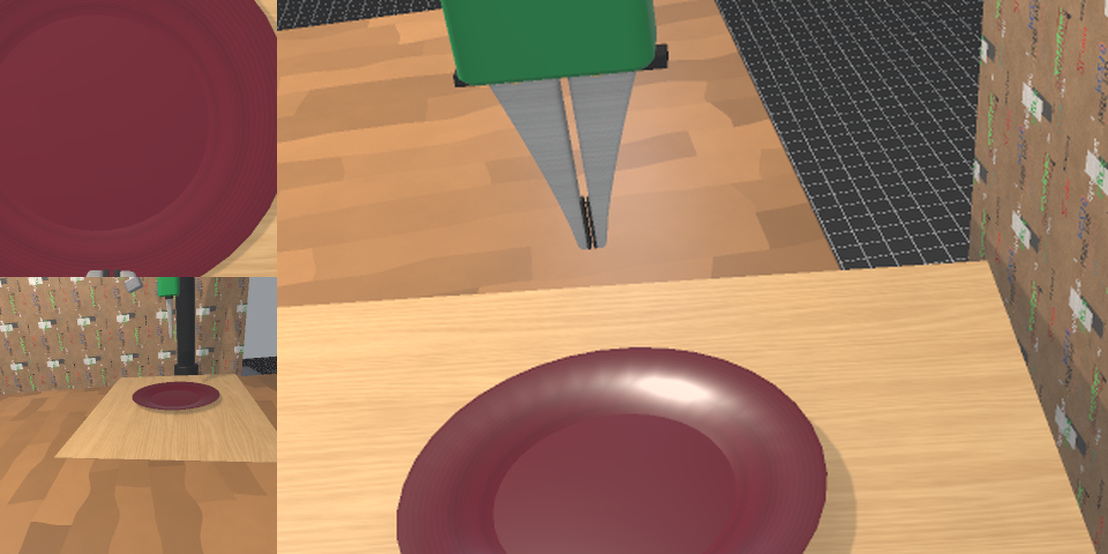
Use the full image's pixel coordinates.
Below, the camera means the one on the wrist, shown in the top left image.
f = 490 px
The plate near (96, 111) has a depth from the camera of 27 cm.
Looking through the camera, the spot at pixel (230, 127) is about 28 cm away.
The spot at pixel (99, 39) has a depth from the camera of 26 cm.
The spot at pixel (79, 23) sits 26 cm from the camera.
The camera depth at the spot at pixel (93, 251) is 30 cm.
Going straight from the spot at pixel (230, 127) to the spot at pixel (229, 259) covers 9 cm.
